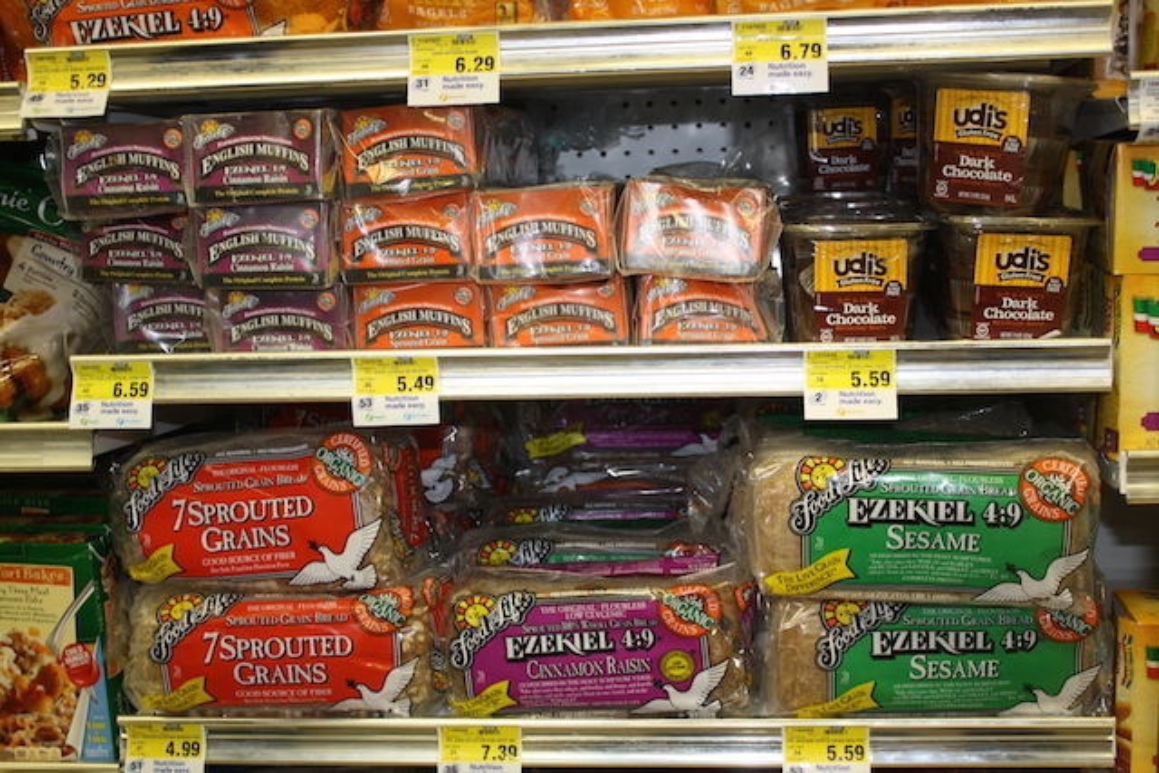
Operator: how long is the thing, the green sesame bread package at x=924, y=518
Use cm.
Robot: 25.2 cm
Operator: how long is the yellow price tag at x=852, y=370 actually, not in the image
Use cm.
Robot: 5.9 cm
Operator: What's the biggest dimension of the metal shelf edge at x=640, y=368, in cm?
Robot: 69.1 cm
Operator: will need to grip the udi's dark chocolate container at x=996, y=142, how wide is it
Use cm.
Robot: 12.9 cm
